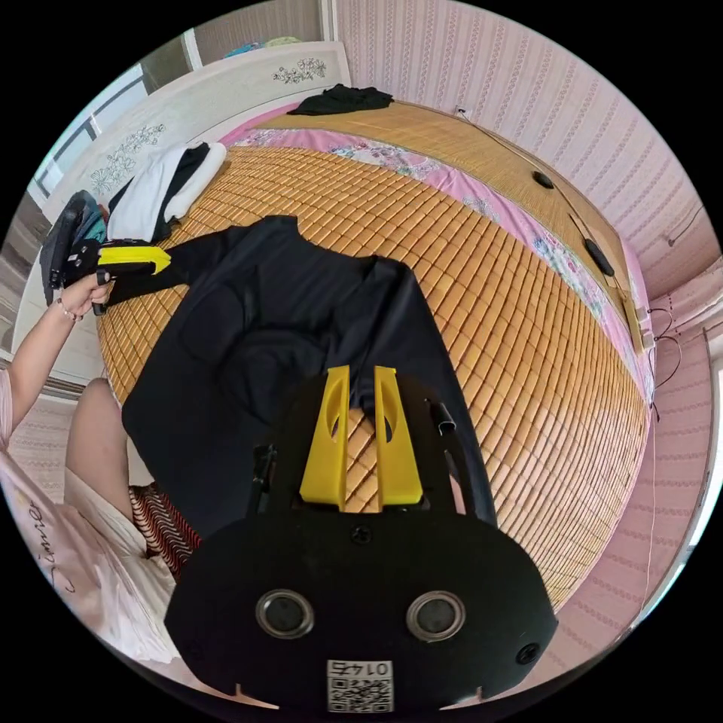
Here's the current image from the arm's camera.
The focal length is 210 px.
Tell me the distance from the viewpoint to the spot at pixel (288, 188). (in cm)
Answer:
38.8
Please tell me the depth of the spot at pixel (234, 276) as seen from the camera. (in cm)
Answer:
32.9
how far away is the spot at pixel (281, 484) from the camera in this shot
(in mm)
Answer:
60
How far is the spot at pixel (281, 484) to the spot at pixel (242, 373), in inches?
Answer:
11.1
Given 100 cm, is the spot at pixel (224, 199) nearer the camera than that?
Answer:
yes
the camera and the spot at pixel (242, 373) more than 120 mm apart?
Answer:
yes
